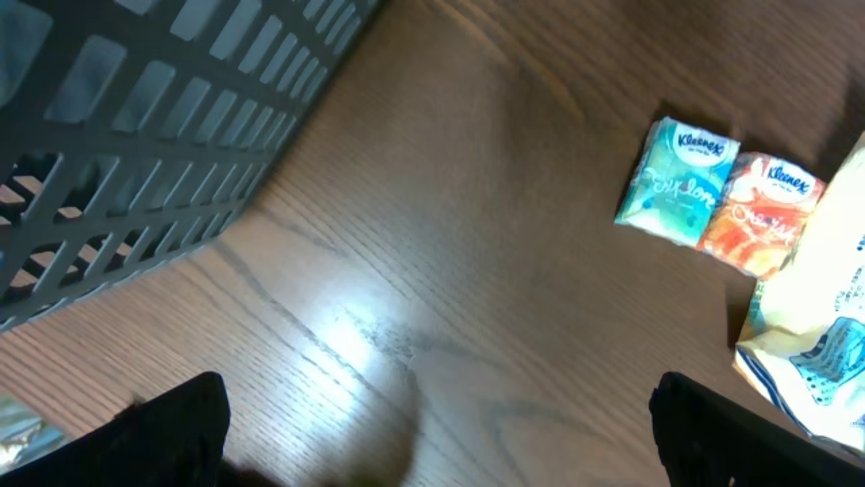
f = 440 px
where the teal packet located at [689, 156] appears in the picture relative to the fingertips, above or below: above
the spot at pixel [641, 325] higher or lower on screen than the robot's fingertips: higher
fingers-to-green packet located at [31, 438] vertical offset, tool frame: down 22.6 cm
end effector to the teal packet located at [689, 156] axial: 20.8 cm
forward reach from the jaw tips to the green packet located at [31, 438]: 17.7 cm
